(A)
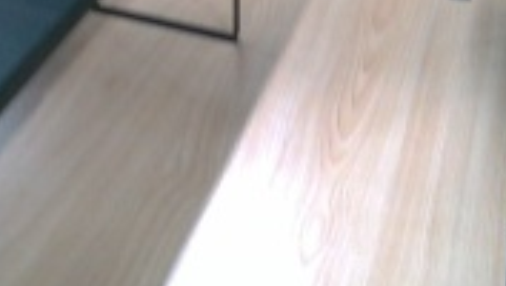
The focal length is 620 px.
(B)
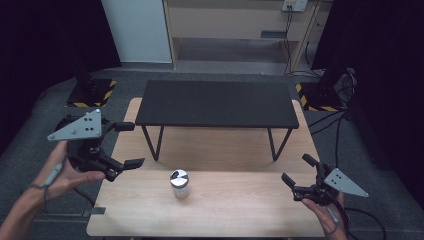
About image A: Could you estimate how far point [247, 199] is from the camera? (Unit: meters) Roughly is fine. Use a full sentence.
Relative to the camera, point [247, 199] sits at a depth of 0.58 m.

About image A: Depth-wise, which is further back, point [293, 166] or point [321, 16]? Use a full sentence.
Of point [293, 166] and point [321, 16], the one sitting further away is point [321, 16].

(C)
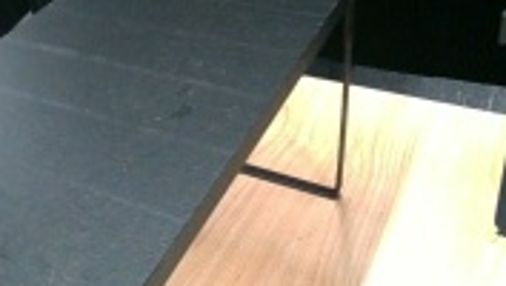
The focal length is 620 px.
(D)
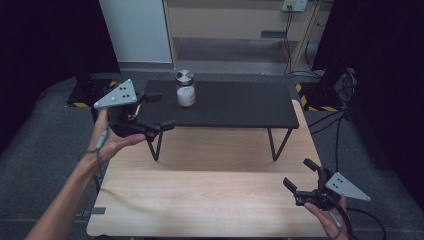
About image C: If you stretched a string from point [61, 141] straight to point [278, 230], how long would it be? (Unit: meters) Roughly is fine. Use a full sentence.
Point [278, 230] lies at a distance from point [61, 141] of about 0.29 m.

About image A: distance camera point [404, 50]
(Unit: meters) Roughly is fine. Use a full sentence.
Seen from the camera, point [404, 50] lies at a depth of 0.71 m.

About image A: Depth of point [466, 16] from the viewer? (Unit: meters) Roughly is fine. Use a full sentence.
Point [466, 16] has a depth from the camera of 0.76 m.

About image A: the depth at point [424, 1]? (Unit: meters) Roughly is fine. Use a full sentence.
In camera coordinates, point [424, 1] has a depth of 0.77 m.

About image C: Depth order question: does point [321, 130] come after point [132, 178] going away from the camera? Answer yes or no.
yes

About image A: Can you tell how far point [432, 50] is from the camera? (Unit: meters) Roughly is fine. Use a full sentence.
The distance from the camera to point [432, 50] is 0.71 m.

